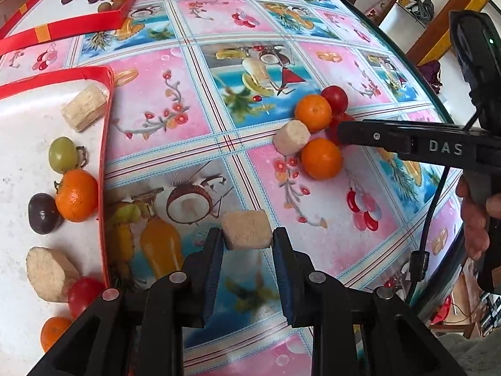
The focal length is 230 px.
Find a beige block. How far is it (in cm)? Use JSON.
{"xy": [246, 230], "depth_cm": 11.0}
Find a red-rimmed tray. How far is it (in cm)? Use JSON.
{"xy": [80, 19], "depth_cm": 18.2}
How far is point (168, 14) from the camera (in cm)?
25.5
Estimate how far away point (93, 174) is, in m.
0.145
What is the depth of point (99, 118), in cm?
16.4
